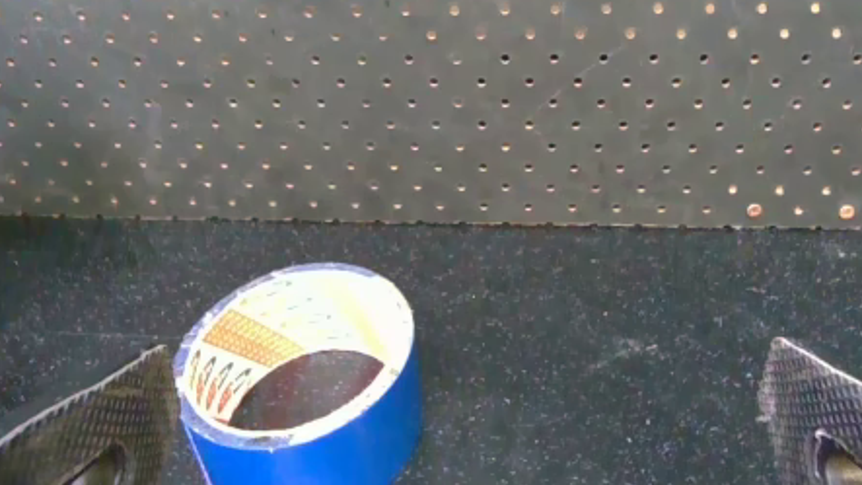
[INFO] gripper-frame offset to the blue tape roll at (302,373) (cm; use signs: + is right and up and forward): -8, -15, 14
